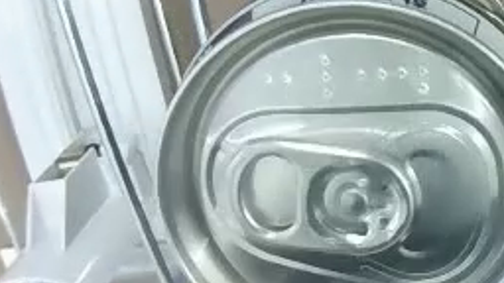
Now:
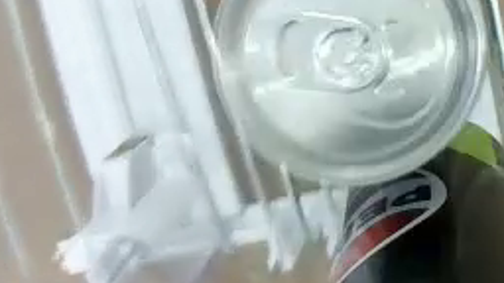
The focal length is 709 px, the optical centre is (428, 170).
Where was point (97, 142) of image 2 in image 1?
[37, 144]
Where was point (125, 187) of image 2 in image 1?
[61, 212]
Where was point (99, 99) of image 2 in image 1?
[41, 96]
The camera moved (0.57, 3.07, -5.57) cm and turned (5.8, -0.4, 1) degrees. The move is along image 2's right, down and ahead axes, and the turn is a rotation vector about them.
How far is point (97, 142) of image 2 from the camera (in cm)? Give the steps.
Match in image 1: (37, 144)
Lens distortion: too large to triangulate
Depth by eye ≈ 29.8 cm
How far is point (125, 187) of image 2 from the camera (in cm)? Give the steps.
Match in image 1: (61, 212)
Lens distortion: too large to triangulate
Depth by eye ≈ 25.3 cm
